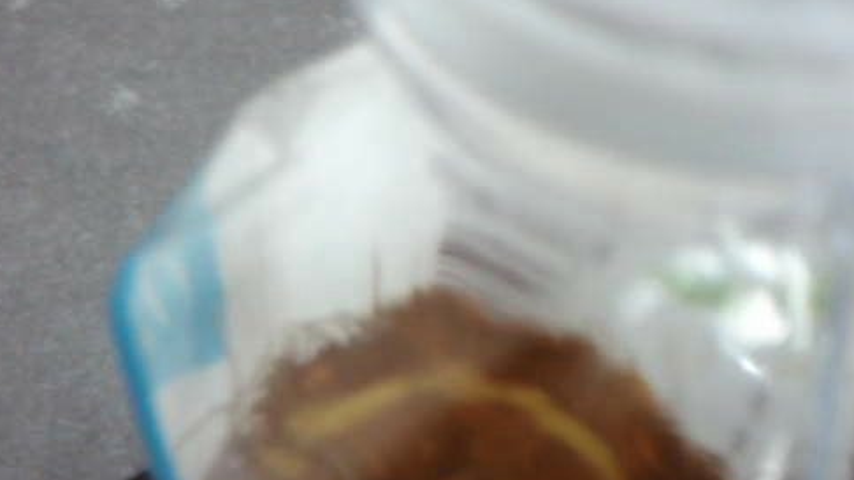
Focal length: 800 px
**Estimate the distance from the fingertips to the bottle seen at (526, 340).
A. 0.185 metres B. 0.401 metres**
A.

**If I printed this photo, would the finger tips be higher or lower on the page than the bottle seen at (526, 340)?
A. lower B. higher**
A.

